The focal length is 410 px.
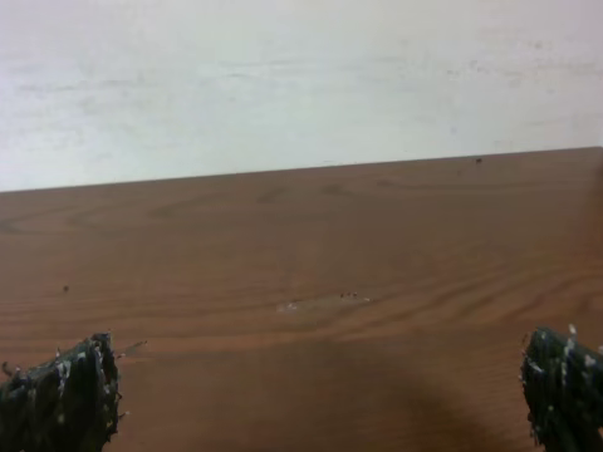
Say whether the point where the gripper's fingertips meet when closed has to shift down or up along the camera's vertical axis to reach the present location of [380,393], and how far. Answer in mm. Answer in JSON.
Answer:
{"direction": "down", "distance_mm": 76}

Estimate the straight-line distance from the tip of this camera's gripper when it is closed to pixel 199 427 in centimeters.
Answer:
20.2

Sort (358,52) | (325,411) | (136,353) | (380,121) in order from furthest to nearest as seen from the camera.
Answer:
(380,121)
(358,52)
(136,353)
(325,411)

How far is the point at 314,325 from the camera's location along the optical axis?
325 mm

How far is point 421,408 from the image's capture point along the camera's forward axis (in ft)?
0.83

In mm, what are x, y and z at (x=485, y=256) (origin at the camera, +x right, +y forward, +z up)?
(175, 382, -29)

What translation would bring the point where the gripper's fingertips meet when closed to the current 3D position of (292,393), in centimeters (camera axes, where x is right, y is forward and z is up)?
(-0.9, 17.9, -7.8)

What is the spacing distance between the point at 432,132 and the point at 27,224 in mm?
557

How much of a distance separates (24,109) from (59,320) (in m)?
0.34

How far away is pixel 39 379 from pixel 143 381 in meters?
0.24

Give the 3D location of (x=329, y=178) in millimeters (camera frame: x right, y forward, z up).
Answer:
(40, 565, 65)

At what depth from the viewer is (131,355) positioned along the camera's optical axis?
0.32 m

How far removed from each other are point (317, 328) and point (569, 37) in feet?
1.77

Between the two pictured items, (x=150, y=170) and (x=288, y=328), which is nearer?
(x=288, y=328)

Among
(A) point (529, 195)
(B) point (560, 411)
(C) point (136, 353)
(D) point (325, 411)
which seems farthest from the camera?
(A) point (529, 195)

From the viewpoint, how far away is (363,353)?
0.30 m

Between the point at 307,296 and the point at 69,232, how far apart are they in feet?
1.02

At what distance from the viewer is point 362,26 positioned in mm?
521

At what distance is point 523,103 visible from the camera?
1.910 ft

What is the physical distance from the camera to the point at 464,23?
0.53 m

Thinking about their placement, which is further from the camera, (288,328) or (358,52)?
(358,52)

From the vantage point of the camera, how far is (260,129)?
577 millimetres

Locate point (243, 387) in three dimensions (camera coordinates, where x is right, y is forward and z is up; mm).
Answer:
(-40, 282, -111)

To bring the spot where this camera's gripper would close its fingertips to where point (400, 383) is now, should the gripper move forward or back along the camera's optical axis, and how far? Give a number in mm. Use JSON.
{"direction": "forward", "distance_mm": 176}

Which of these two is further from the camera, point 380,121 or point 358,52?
point 380,121

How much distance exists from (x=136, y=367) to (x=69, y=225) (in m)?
0.27

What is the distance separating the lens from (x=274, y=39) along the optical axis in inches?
20.51
